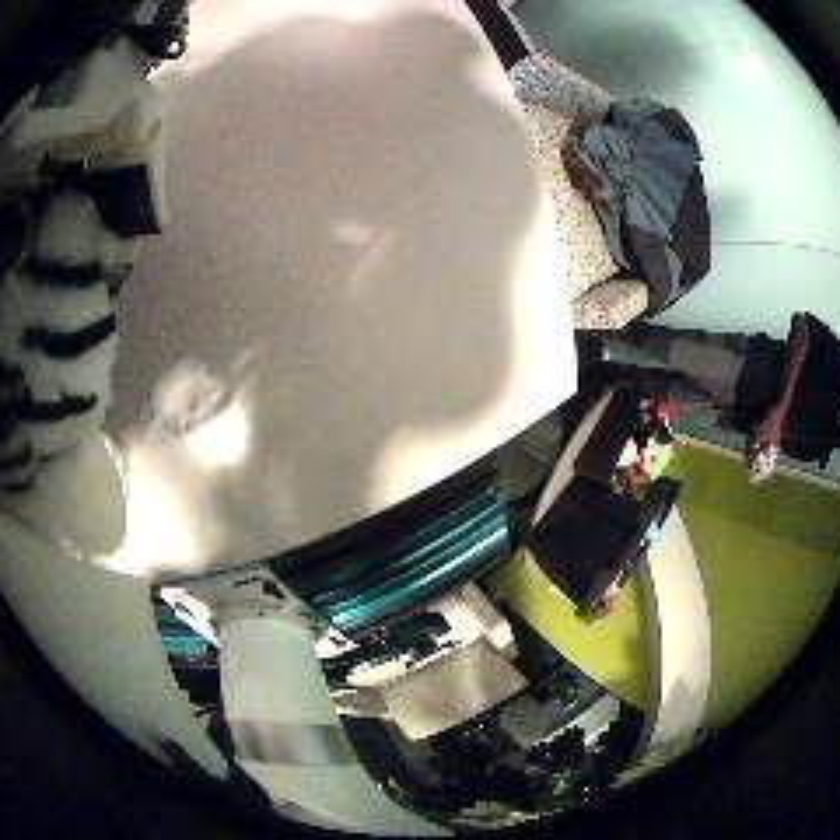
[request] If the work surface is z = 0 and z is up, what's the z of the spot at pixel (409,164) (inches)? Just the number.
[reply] 0.0
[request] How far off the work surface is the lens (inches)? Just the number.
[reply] 5.4
